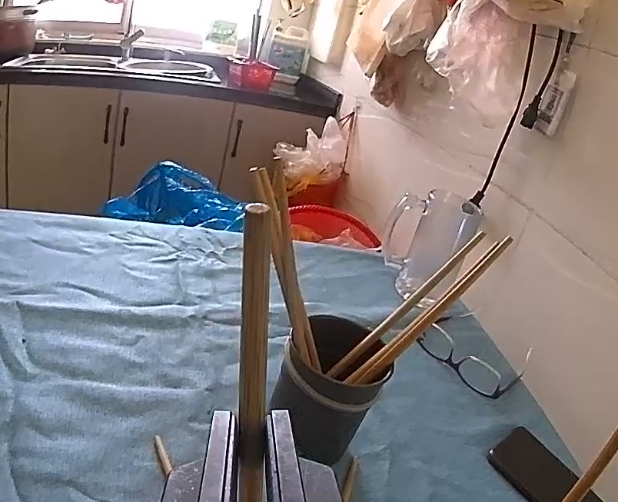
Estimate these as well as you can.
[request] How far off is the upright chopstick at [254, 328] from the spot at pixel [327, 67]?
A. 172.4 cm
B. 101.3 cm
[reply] A
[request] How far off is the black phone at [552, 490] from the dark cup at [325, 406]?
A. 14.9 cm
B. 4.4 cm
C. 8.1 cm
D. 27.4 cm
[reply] D
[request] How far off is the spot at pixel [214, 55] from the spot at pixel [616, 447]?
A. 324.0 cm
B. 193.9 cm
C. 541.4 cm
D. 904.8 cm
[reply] B
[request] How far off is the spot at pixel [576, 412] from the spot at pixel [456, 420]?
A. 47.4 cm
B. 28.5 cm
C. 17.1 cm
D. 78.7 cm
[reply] B
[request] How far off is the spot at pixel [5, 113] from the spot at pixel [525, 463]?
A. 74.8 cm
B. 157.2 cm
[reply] B
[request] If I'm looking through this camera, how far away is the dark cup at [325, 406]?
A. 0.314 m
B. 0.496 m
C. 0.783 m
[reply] A
